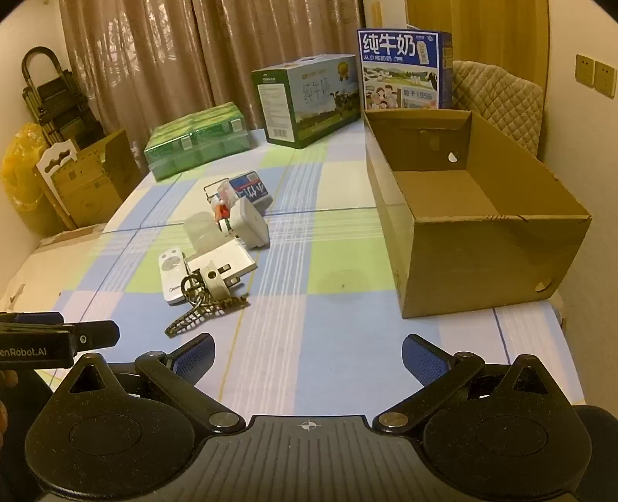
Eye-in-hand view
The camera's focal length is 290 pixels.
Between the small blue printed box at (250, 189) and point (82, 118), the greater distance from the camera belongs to point (82, 118).
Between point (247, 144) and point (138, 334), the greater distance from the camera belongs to point (247, 144).
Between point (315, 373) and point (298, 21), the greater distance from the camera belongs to point (298, 21).
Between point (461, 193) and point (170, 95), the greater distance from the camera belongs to point (170, 95).
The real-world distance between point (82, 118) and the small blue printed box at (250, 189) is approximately 77.3 in.
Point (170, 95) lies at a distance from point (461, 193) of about 67.7 in.
